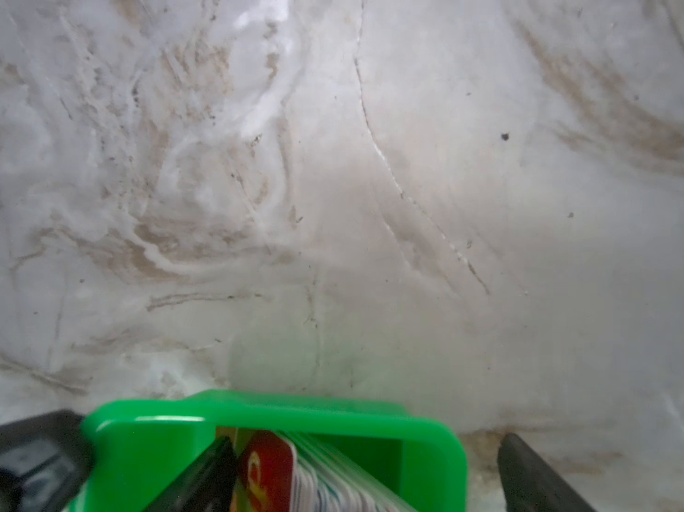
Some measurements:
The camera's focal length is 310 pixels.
Would a move to the left bring the gripper in line with the red card at [268, 481]?
[1] Yes
[2] No

1

What's the range from the camera to the red card at [268, 481]?
[1] 7 in
[2] 3 in

2

